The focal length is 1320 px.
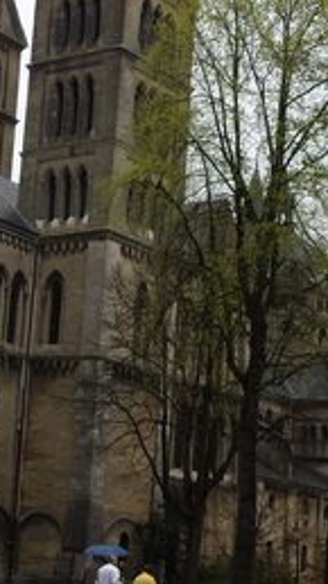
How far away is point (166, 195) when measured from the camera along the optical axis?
3166 cm

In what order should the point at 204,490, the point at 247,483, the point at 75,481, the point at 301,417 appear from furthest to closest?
the point at 301,417 → the point at 75,481 → the point at 204,490 → the point at 247,483

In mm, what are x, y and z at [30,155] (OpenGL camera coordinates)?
(-5764, 5912, -56840)

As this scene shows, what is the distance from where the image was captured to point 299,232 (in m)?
32.4

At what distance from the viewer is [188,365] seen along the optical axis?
150 ft

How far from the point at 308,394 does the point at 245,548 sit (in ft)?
154

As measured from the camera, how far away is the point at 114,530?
52.4 m

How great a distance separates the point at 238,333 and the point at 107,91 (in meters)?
23.5

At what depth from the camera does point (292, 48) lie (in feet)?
101

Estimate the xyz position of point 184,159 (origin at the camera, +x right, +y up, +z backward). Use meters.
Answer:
(0.51, 3.34, -33.29)

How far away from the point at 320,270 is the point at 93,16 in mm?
27940

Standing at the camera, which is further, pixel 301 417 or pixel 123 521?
pixel 301 417

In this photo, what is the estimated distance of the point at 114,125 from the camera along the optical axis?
54.7 metres

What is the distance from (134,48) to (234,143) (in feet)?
83.8

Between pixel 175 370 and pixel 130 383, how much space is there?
33.1ft

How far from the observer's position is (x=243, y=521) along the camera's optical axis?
3067 cm

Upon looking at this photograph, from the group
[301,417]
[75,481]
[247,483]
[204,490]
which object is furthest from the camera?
[301,417]

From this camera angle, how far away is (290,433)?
75.3 meters

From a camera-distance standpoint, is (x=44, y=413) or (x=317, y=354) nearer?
(x=317, y=354)

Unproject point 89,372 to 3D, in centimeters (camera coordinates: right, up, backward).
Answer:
(-293, -315, -5184)

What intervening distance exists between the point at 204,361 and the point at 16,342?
1735 centimetres

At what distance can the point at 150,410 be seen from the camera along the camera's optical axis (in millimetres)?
45477
